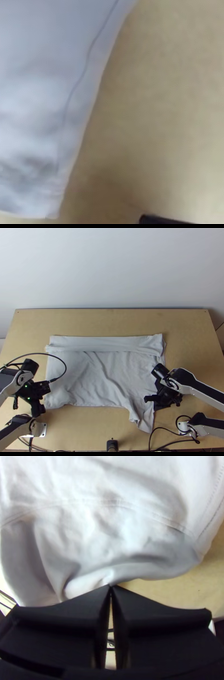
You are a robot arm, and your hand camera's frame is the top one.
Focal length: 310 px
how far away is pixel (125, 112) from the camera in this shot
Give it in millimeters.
Estimated at 167 millimeters.

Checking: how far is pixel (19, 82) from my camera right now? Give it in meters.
0.143 meters or so.

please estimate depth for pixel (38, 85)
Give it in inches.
Roughly 5.8 inches from the viewpoint.

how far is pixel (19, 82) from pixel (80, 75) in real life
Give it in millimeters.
Close to 31 millimeters.

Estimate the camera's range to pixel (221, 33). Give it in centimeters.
19.3 centimeters.

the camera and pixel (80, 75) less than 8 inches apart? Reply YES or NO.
YES

